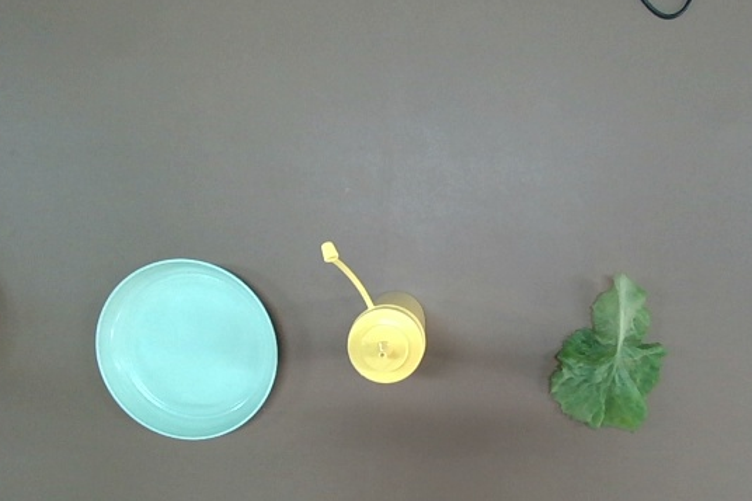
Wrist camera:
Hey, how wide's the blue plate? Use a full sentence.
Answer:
The width across the blue plate works out to 19.6 centimeters.
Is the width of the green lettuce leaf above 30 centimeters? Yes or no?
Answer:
no
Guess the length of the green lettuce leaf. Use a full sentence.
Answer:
The longest measurement of the green lettuce leaf is around 16.0 centimeters.
